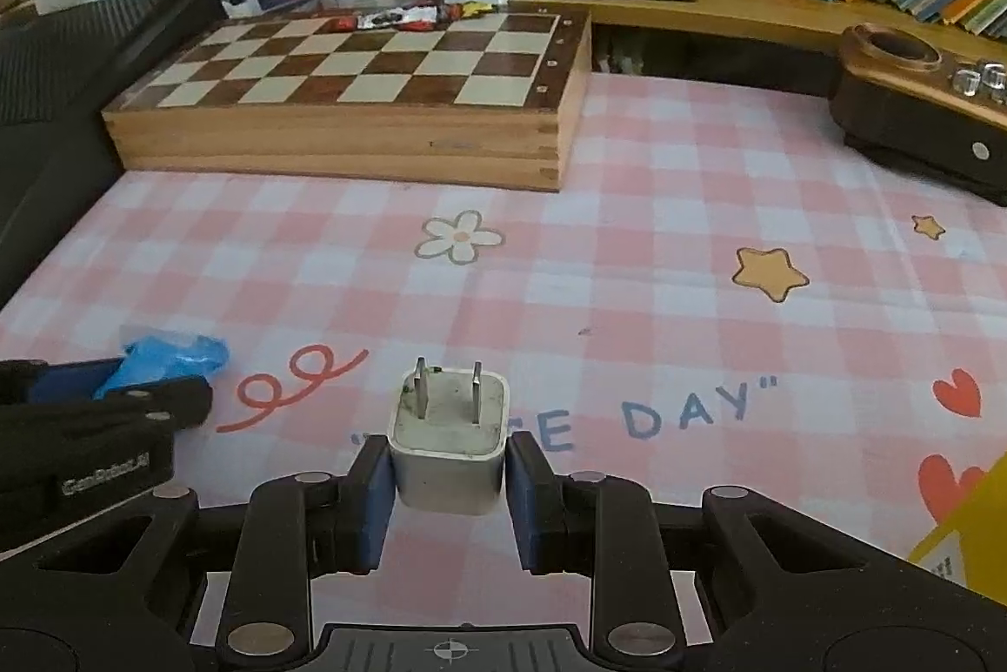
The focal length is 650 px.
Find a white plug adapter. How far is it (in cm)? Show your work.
Location: (448, 444)
Endpoints: (440, 512), (454, 368)
Apparent span = sqrt((454 - 440)^2 + (512 - 368)^2) = 145 px
True span ≈ 3.0 cm
Distance from the camera = focal length * true span / apparent span = 650 * 3.0 / 145 = 13.4 cm
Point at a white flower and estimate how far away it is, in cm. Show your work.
Location: (457, 234)
Endpoints: (415, 249), (494, 230)
Apparent span = sqrt((494 - 415)^2 + (249 - 230)^2) = 81 px
True span ≈ 3.7 cm
Distance from the camera = focal length * true span / apparent span = 650 * 3.7 / 81 = 29.7 cm
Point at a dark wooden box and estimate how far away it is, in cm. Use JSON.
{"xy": [938, 117], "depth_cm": 26.9}
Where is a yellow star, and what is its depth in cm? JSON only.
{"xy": [769, 273], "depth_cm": 26.0}
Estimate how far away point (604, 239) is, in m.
0.286
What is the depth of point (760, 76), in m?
0.397
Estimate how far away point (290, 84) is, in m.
0.336
